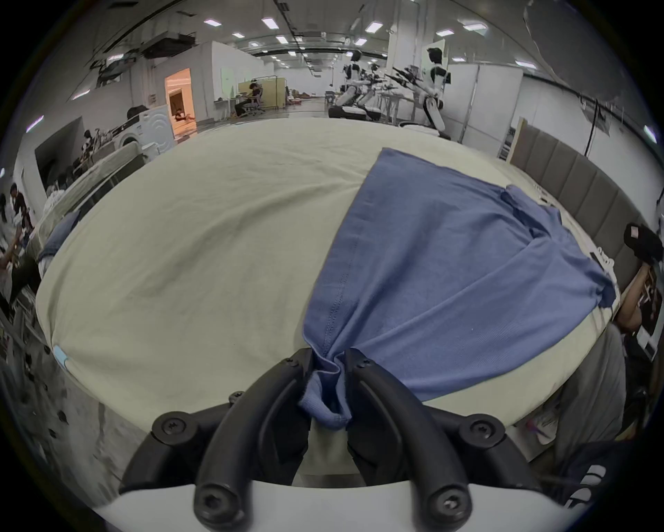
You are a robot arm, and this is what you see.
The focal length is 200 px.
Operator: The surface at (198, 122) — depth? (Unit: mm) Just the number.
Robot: 4381
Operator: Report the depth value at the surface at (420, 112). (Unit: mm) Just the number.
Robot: 3338
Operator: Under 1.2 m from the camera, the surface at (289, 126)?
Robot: Yes.
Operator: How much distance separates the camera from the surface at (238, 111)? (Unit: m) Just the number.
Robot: 4.450
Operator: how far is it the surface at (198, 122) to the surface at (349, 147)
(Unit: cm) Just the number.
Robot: 755.6
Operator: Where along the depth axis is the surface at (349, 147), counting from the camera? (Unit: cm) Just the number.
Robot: 39.2
